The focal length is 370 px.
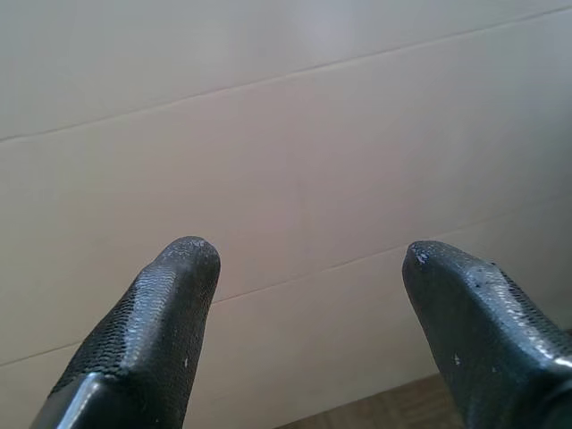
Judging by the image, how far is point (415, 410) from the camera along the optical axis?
0.79 metres

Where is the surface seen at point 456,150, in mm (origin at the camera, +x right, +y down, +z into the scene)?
(170, -65, 370)

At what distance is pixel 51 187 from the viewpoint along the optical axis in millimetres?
280

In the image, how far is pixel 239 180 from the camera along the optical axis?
32.3 centimetres

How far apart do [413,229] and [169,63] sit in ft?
1.06

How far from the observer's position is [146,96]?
0.25 metres

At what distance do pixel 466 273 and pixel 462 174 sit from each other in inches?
14.23

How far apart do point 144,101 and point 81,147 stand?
60 mm

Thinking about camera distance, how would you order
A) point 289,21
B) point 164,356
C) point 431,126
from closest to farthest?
point 164,356, point 289,21, point 431,126

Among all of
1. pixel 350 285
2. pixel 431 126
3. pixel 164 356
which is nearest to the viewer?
pixel 164 356

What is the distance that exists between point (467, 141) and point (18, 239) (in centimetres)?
42.1

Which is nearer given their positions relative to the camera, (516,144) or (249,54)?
(249,54)

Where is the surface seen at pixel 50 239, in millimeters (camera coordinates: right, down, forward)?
(-203, 21, 311)

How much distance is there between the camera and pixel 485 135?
0.37m

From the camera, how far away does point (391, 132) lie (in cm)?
33.3

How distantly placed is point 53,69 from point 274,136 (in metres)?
0.16

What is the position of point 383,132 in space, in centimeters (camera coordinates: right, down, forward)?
(8.6, -7.4, 33.1)

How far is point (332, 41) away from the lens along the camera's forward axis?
0.861 feet

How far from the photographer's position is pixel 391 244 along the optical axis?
17.60 inches

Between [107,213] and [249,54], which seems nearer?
[249,54]

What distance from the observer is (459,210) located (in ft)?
1.44

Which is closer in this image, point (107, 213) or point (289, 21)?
point (289, 21)

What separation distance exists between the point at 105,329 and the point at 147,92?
22.8 cm
